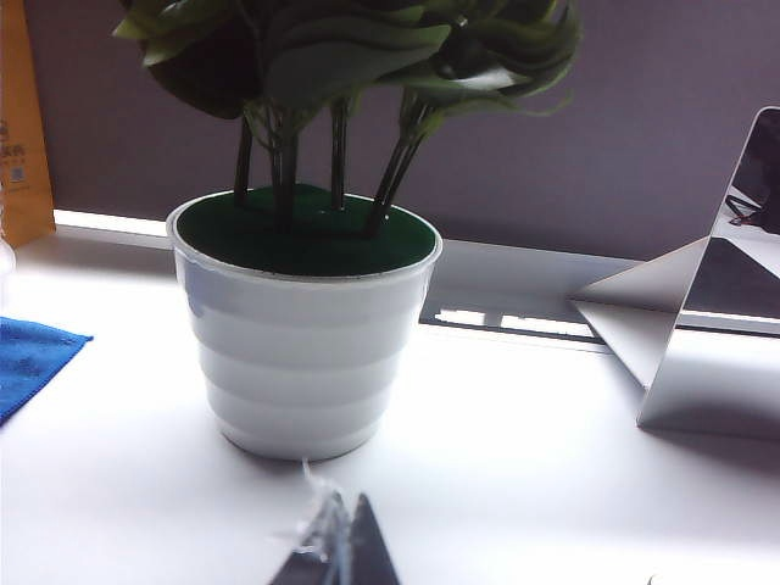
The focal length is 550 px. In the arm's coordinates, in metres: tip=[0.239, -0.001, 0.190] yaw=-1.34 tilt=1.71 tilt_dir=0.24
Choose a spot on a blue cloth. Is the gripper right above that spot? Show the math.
Blue cloth: at (37, 350)
Spot straight below the gripper: below the picture
Error right in the picture ≈ -0.247 m
Error up in the picture ≈ 0.288 m
Picture right, in the arm's axes = (cos(yaw), sin(yaw)) = (cos(-1.34), sin(-1.34)) = (0.229, -0.973)
Picture up, in the arm's axes = (-sin(yaw), cos(yaw)) = (0.973, 0.229)
Move = error right * picture right + error up * picture up = -0.247 * (0.229, -0.973) + 0.288 * (0.973, 0.229) = (0.224, 0.306) m
New position = tip + move = (0.239, -0.001) + (0.224, 0.306) = (0.463, 0.305) m
Length of the move = sqrt(0.224^2 + 0.306^2) = 0.379 m
Lined up (within 0.02 m)? 0.379 >= 0.02, so no
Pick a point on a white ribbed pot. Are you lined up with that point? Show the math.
White ribbed pot: at (301, 350)
Spot straight below the gripper: below the picture
Error right in the picture ≈ -0.038 m
Error up in the picture ≈ 0.185 m
Picture right, in the arm's axes = (cos(yaw), sin(yaw)) = (cos(-1.34), sin(-1.34)) = (0.229, -0.973)
Picture up, in the arm's axes = (-sin(yaw), cos(yaw)) = (0.973, 0.229)
Move = error right * picture right + error up * picture up = -0.038 * (0.229, -0.973) + 0.185 * (0.973, 0.229) = (0.171, 0.079) m
New position = tip + move = (0.239, -0.001) + (0.171, 0.079) = (0.410, 0.078) m
Length of the move = sqrt(0.171^2 + 0.079^2) = 0.188 m
Lined up (within 0.02 m)? 0.188 >= 0.02, so no
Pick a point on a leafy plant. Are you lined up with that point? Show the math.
Leafy plant: at (266, 61)
Spot straight below the gripper: below the picture
Error right in the picture ≈ -0.055 m
Error up in the picture ≈ 0.181 m
Picture right, in the arm's axes = (cos(yaw), sin(yaw)) = (cos(-1.34), sin(-1.34)) = (0.229, -0.973)
Picture up, in the arm's axes = (-sin(yaw), cos(yaw)) = (0.973, 0.229)
Move = error right * picture right + error up * picture up = -0.055 * (0.229, -0.973) + 0.181 * (0.973, 0.229) = (0.164, 0.095) m
New position = tip + move = (0.239, -0.001) + (0.164, 0.095) = (0.403, 0.094) m
Length of the move = sqrt(0.164^2 + 0.095^2) = 0.190 m
Lined up (within 0.02 m)? 0.190 >= 0.02, so no
